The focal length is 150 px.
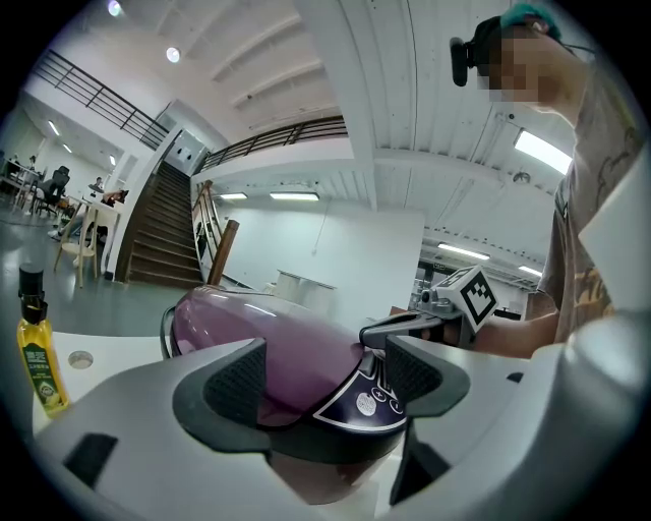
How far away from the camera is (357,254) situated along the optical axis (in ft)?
9.150

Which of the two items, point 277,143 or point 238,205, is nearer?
point 277,143

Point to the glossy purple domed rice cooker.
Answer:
[269, 338]

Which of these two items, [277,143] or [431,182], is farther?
[277,143]

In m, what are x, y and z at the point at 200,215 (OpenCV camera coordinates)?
(-3.129, -1.207, 3.172)

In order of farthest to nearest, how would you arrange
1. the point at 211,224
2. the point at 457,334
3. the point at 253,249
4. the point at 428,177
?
the point at 253,249 > the point at 211,224 > the point at 428,177 > the point at 457,334

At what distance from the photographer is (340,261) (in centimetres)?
287.6

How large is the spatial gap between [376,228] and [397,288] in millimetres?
1154

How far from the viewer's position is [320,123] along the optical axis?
2318 millimetres

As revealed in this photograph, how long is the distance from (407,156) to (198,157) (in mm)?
7943

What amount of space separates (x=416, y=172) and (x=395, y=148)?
1.638 ft

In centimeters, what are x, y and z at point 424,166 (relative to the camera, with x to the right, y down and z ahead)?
(117.9, -114.5, 145.6)

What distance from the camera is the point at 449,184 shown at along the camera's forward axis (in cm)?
171.2

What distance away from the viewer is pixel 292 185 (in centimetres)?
311.1

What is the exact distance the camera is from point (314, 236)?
3160 mm

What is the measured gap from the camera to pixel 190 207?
9.881 feet

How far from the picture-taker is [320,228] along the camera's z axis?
10.341 feet

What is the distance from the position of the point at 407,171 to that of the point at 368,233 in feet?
4.140
